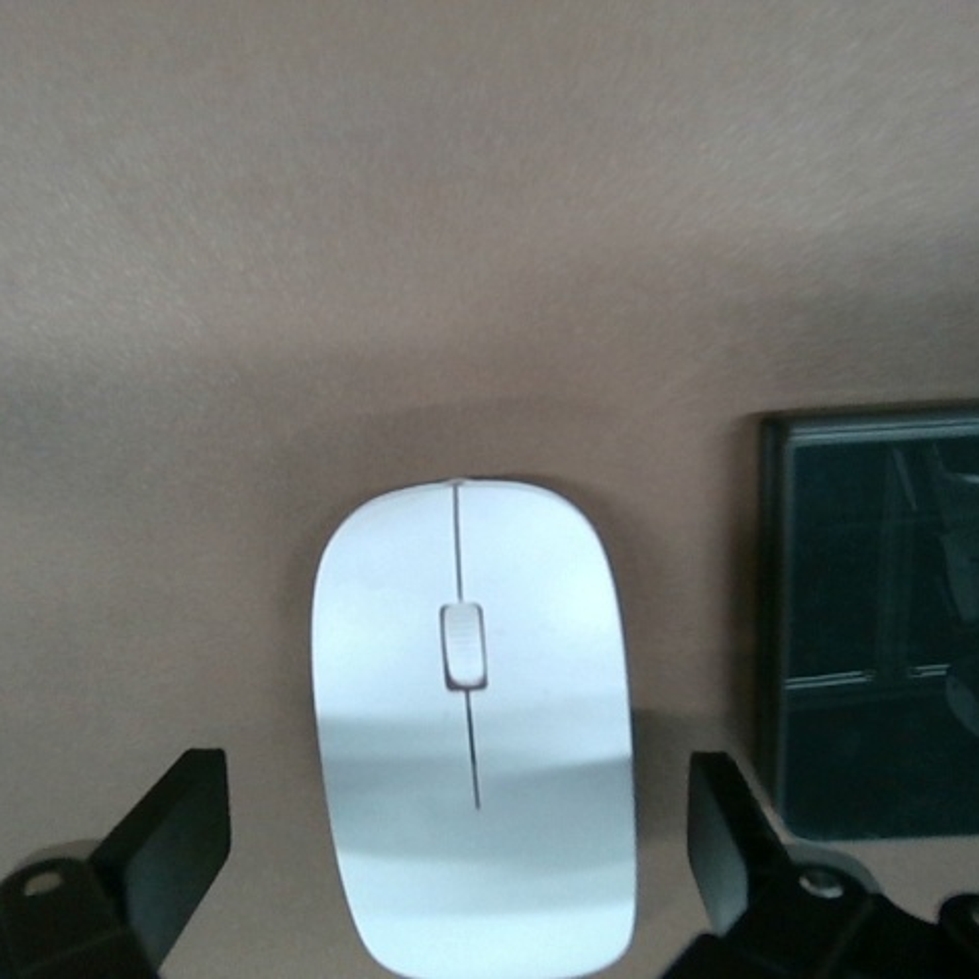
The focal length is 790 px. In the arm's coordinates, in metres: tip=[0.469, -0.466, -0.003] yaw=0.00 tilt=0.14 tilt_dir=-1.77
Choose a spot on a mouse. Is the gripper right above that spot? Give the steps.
Mouse: at (472, 672)
Where the gripper would land: (458, 797)
Offset right in the picture: about 0.006 m
Offset up in the picture: about 0.037 m
Picture right, in the arm's axes = (cos(yaw), sin(yaw)) = (cos(0.00), sin(0.00)) = (1.000, 0.000)
Picture up, in the arm's axes = (-sin(yaw), cos(yaw)) = (0.000, 1.000)
Move = offset right * picture right + offset up * picture up = 0.006 * (1.000, 0.000) + 0.037 * (0.000, 1.000) = (0.006, 0.037) m
Goal = tip + move = (0.469, -0.466) + (0.006, 0.037) = (0.475, -0.429) m
Distance to move = sqrt(0.006^2 + 0.037^2) = 0.037 m
Lined up (within 0.02 m)? 0.037 >= 0.02, so no
